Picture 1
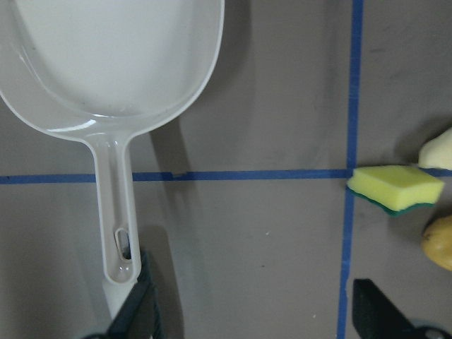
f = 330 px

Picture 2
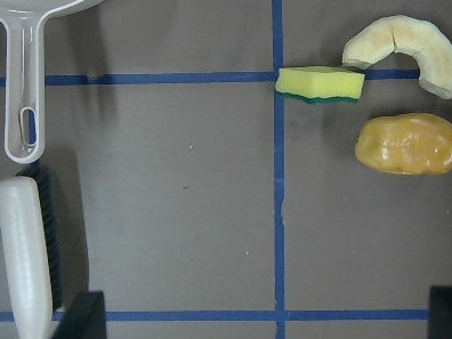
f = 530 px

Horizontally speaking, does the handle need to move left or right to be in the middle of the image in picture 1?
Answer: right
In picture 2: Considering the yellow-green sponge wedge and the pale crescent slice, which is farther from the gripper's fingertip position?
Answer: the pale crescent slice
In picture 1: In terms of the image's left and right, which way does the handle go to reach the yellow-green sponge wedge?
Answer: right
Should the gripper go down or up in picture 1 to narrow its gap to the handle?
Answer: up
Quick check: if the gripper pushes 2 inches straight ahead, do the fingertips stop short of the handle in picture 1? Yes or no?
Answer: yes
